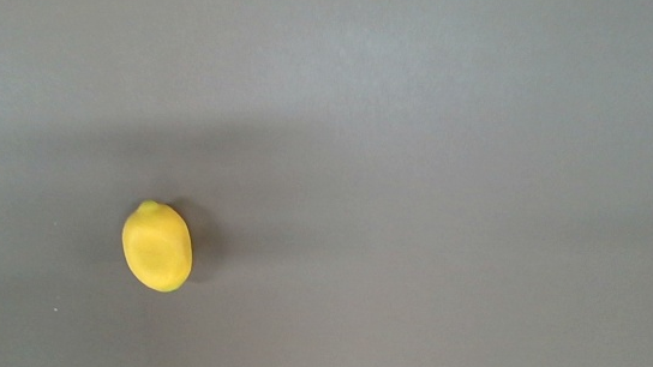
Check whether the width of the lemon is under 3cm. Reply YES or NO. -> NO.
